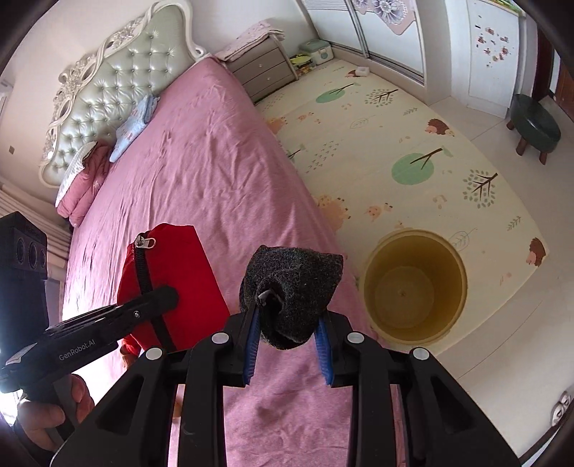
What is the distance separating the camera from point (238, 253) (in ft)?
1.214

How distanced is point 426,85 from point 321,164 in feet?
2.497

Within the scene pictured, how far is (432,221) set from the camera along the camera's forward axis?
707 millimetres

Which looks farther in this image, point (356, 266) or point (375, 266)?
point (356, 266)

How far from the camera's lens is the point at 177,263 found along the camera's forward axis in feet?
0.528

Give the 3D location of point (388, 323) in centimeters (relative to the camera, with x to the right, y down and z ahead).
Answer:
(34.8, 27.7, 65.5)

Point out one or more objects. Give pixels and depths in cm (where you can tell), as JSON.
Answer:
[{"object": "patterned play mat", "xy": [395, 126], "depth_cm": 90.5}, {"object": "tufted headboard", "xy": [115, 90]}, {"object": "grey nightstand", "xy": [266, 68], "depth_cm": 124.5}, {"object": "yellow bin", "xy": [414, 287], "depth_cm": 65.6}, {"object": "dark green stool", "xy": [535, 122]}, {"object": "dark grey sock", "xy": [291, 291], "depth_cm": 9.4}]

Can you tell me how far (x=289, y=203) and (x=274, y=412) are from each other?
335 millimetres

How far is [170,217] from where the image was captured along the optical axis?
1.642 feet

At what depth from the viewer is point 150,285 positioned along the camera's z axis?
0.472 ft

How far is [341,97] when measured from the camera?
3.697 ft

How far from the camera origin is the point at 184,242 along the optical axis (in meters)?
0.170

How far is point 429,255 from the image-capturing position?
548 mm

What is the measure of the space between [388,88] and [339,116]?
41.4cm

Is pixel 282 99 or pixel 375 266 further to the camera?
pixel 282 99

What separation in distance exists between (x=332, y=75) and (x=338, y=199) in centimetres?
109.4

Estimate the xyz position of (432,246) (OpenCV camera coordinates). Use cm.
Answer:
(39.4, 1.5, 49.9)
